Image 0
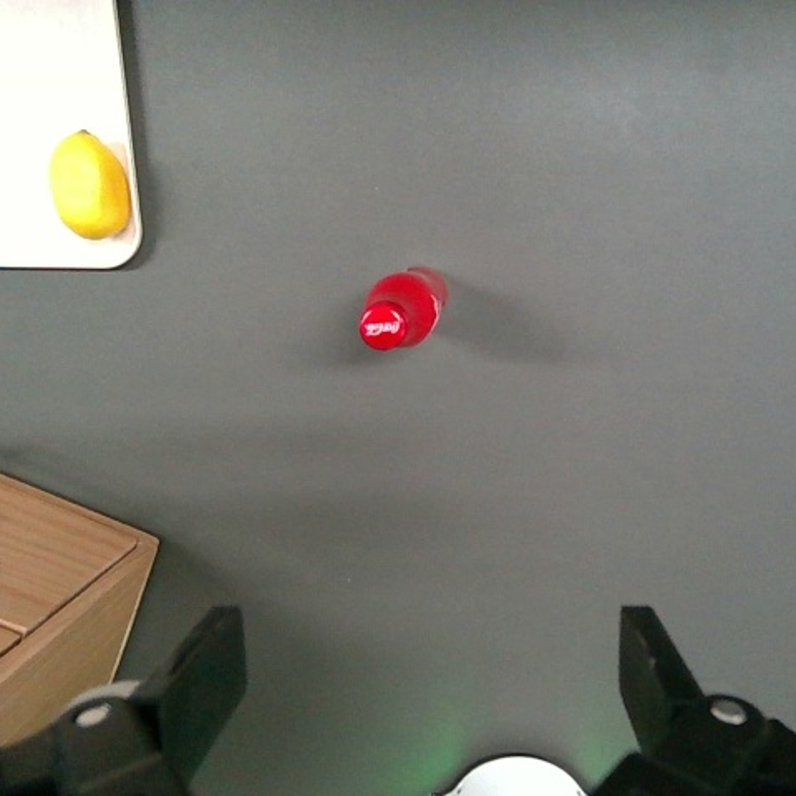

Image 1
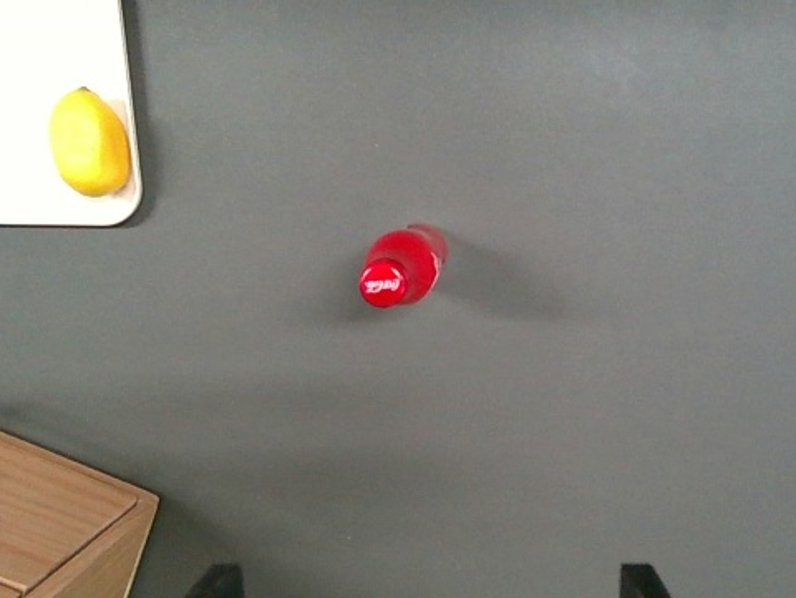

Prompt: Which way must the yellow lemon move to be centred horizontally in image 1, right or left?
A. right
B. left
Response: A

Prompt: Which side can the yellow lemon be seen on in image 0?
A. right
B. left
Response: B

